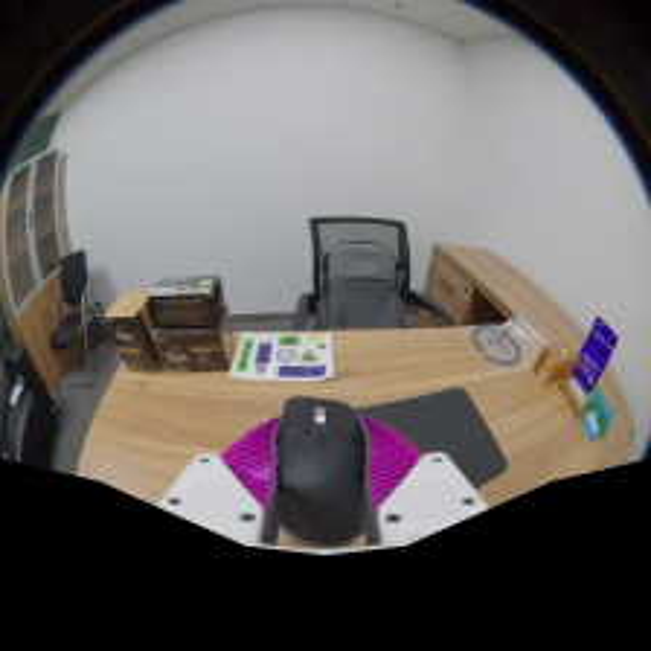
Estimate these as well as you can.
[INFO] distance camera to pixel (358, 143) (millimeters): 1210
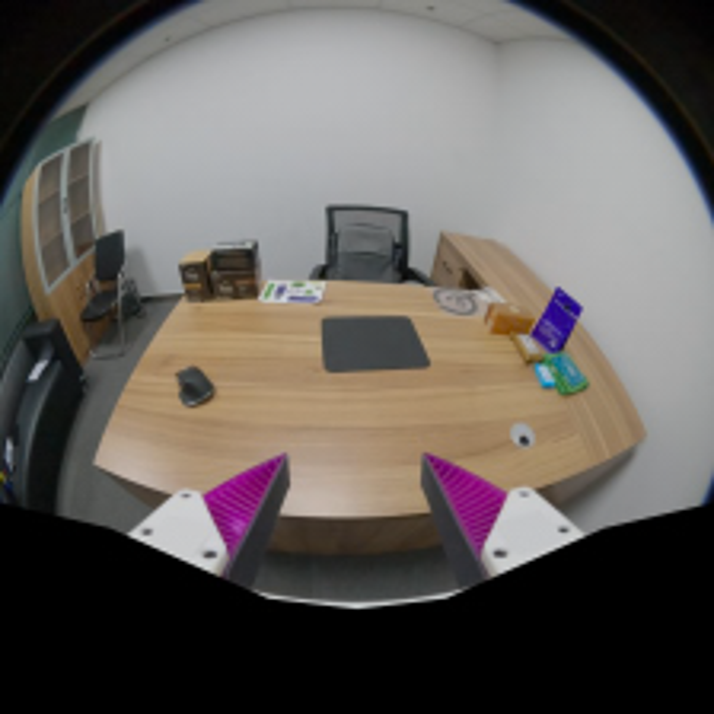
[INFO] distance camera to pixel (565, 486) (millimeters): 494
